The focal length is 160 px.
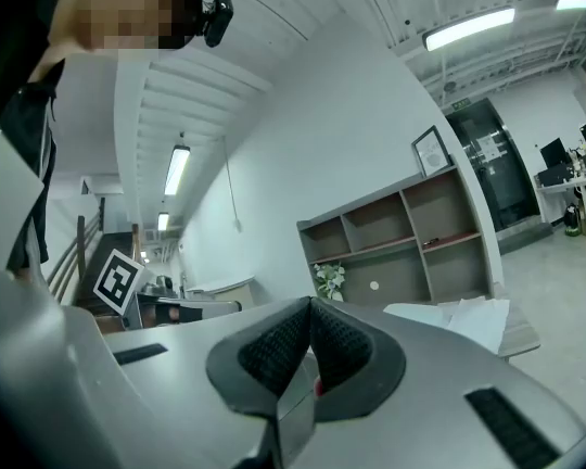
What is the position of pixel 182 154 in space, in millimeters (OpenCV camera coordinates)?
(-1264, -859, 1562)

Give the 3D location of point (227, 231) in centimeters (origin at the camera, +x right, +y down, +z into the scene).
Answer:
(-83.1, -2.6, 203.0)

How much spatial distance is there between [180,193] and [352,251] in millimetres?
3482

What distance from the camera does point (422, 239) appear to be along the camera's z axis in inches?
25.13

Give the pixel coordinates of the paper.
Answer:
(476,322)

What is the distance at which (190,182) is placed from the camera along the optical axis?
9.047 ft

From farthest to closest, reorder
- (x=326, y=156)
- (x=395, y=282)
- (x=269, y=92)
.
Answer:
(x=269, y=92) → (x=326, y=156) → (x=395, y=282)

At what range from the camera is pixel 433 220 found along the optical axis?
0.592m

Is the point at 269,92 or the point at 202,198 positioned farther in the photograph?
the point at 202,198

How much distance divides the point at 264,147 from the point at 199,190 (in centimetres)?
201.0

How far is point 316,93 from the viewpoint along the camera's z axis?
92.5 centimetres

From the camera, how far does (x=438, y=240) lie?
0.574m

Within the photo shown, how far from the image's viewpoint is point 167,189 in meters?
2.057

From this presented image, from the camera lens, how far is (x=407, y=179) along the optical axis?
0.646 m

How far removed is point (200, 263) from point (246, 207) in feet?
7.243

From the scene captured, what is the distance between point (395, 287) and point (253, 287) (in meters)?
1.418

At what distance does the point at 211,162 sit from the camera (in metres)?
2.287

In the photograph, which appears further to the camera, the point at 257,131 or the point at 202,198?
the point at 202,198
